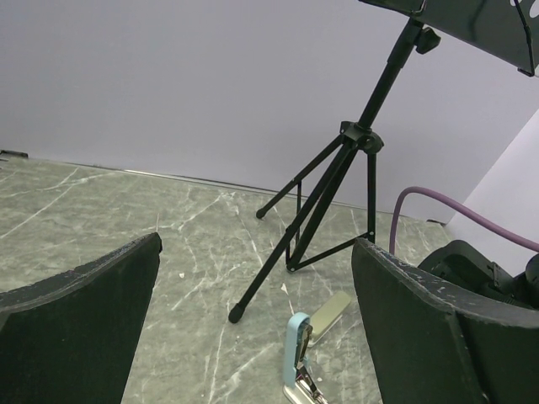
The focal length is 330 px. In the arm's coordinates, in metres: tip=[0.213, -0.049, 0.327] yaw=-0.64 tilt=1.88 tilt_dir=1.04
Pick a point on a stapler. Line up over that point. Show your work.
Stapler: pixel (300, 389)
Going straight down, the gripper lands: below the image
Offset right in the image ≈ 0.150 m
Offset up in the image ≈ 0.117 m
Image right, in the arm's axes = (cos(yaw), sin(yaw)) = (cos(-0.64), sin(-0.64)) = (0.802, -0.597)
Image up, in the arm's axes = (-sin(yaw), cos(yaw)) = (0.597, 0.802)
Move = offset right * image right + offset up * image up = 0.150 * (0.802, -0.597) + 0.117 * (0.597, 0.802) = (0.190, 0.004) m
Target = tip + move = (0.213, -0.049) + (0.190, 0.004) = (0.403, -0.045) m
Distance to move = sqrt(0.190^2 + 0.004^2) = 0.190 m
Already lined up (within 0.02 m)? 0.190 >= 0.02, so no
